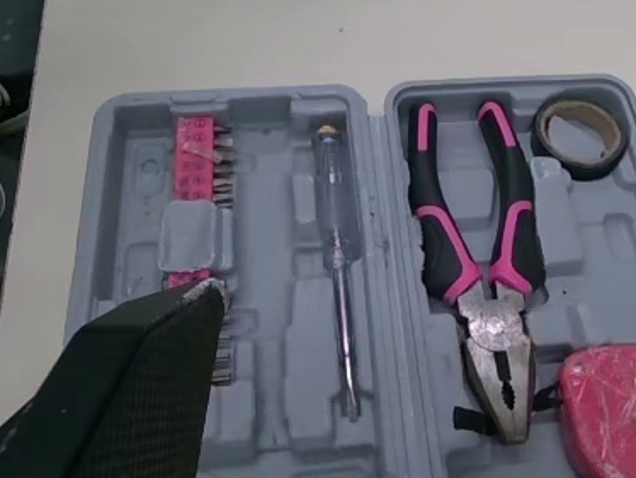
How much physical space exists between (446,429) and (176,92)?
0.613ft

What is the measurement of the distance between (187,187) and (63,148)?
7.2 centimetres

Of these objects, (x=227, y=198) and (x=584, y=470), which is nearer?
(x=584, y=470)

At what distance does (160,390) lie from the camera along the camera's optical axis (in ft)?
0.255

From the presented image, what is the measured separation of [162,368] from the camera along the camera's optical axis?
0.258 ft

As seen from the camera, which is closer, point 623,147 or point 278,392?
point 278,392

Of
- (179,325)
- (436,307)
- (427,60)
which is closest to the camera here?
(179,325)

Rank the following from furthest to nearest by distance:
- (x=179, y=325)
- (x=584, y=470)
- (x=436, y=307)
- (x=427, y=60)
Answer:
1. (x=427, y=60)
2. (x=436, y=307)
3. (x=584, y=470)
4. (x=179, y=325)

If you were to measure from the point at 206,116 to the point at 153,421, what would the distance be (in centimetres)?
24.5

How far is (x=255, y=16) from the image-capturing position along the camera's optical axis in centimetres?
34.9

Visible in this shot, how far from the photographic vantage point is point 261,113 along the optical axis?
310mm

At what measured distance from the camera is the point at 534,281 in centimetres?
25.6

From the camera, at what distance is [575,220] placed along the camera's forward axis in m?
0.275

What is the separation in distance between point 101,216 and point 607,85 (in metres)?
0.232

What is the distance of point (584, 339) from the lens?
24.6 cm

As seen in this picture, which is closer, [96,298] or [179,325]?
[179,325]

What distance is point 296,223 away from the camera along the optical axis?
11.09 inches

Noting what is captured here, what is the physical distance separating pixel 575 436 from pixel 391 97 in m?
0.164

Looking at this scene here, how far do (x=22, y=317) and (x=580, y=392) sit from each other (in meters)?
0.218

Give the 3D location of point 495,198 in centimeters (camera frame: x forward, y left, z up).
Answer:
(28.5, -7.7, 1.8)

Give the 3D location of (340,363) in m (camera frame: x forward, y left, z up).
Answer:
(0.246, -0.009, -0.046)

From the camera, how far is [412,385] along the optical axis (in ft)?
0.781

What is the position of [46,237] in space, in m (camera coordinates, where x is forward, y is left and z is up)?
(0.297, 0.113, 0.000)
